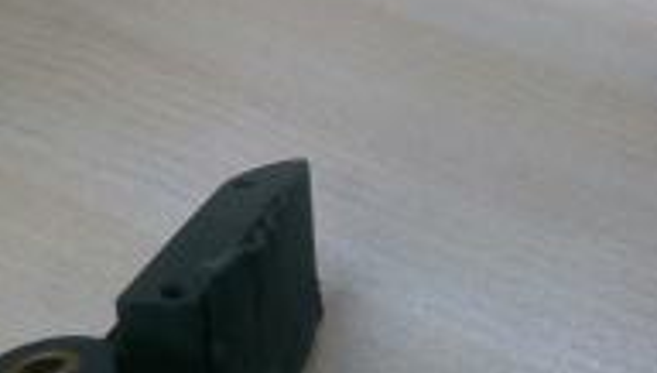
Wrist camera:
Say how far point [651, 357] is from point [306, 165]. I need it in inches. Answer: 2.2 in
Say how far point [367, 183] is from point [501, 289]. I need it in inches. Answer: 1.1 in
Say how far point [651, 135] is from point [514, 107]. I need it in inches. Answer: 0.9 in
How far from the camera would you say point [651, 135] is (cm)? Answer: 11.7 cm
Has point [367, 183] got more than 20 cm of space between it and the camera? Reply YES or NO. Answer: NO
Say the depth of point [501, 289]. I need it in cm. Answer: 11.0 cm
